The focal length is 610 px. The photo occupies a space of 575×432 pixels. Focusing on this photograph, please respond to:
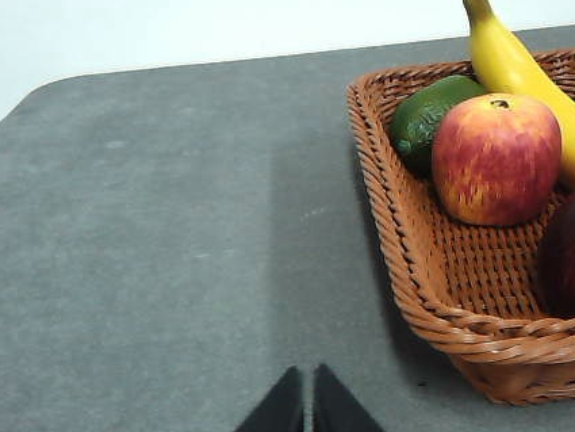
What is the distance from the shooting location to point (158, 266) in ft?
1.234

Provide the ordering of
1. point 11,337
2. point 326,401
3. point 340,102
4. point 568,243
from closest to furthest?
point 326,401, point 568,243, point 11,337, point 340,102

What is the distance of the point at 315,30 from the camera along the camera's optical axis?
0.700m

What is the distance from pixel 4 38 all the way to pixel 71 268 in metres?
0.425

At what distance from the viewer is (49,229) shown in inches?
16.86

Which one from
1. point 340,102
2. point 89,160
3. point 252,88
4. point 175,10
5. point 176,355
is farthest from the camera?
point 175,10

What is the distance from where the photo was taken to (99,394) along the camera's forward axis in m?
0.290

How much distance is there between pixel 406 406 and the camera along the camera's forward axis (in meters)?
0.262

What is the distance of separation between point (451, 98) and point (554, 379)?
205 mm

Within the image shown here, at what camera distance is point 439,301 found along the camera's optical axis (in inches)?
9.03

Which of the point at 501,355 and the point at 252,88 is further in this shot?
the point at 252,88

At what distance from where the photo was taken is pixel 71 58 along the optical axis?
2.325 ft

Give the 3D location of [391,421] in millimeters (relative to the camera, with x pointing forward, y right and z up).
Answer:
(256, 44, -87)

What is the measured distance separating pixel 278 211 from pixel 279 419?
12.60 inches

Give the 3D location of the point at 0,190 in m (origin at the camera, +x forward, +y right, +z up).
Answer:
(0.490, -0.223, 0.020)

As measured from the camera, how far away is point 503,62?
15.54 inches

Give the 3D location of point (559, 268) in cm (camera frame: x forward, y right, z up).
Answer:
(26.9, 12.1, -2.3)

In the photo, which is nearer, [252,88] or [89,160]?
[89,160]

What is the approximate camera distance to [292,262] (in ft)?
1.193

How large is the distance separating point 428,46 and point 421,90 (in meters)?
0.312

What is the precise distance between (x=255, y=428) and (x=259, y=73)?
61.4 centimetres

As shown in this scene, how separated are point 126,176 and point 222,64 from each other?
0.922 feet

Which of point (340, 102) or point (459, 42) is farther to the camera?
point (459, 42)
